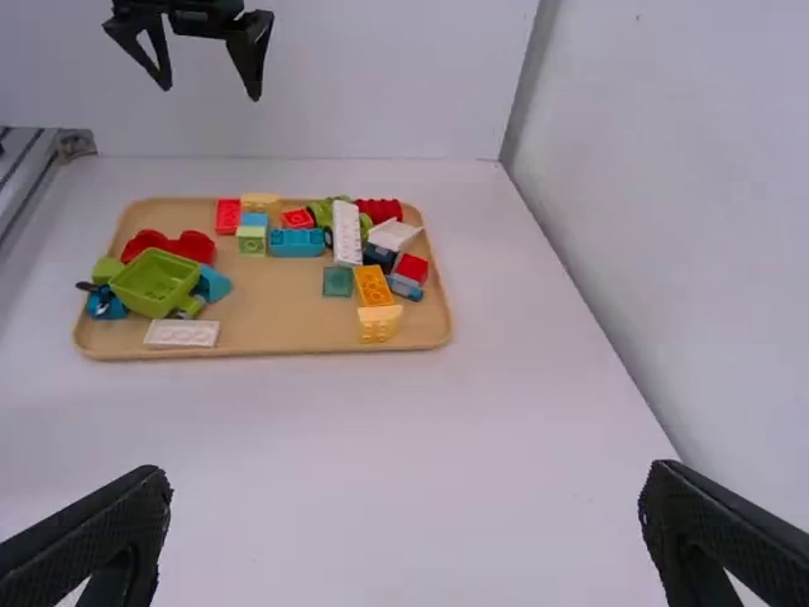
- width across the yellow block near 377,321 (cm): 4.1
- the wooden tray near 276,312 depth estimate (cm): 53.6
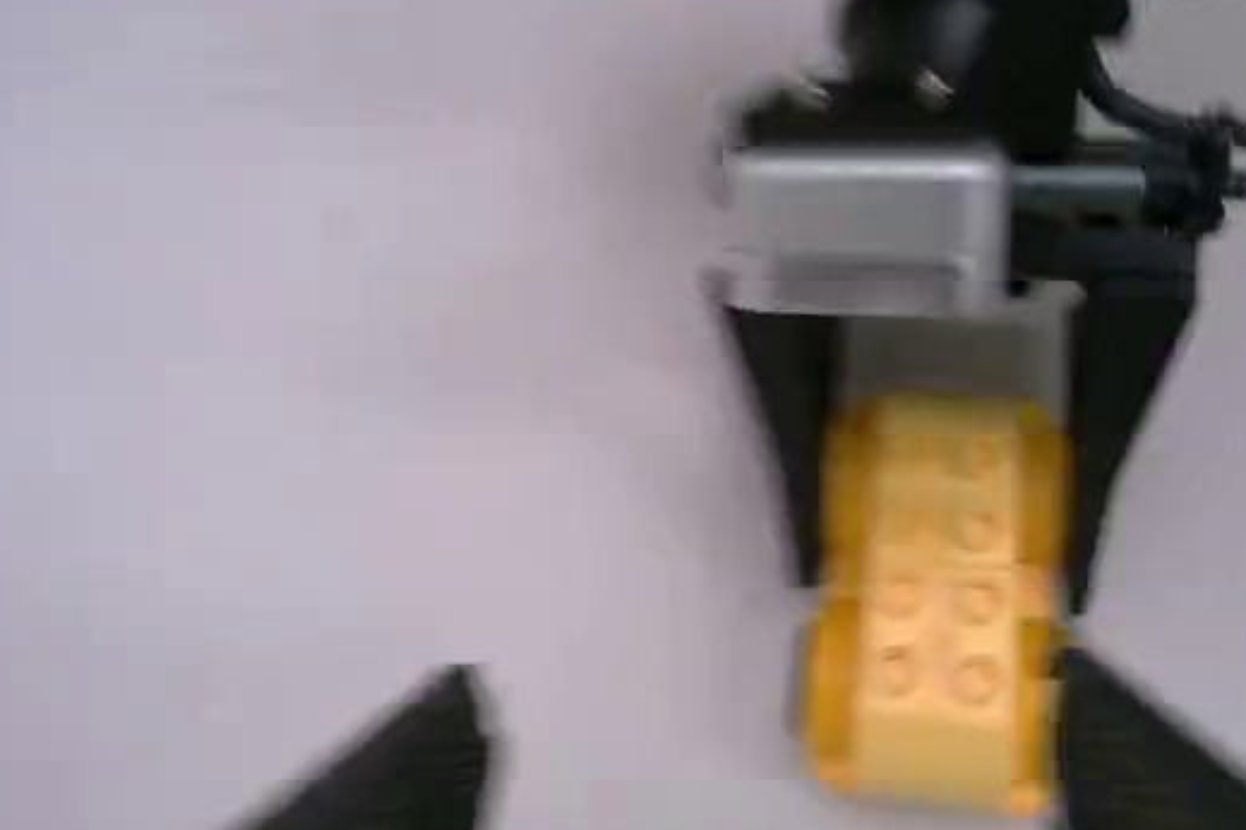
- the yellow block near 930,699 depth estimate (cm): 19.8
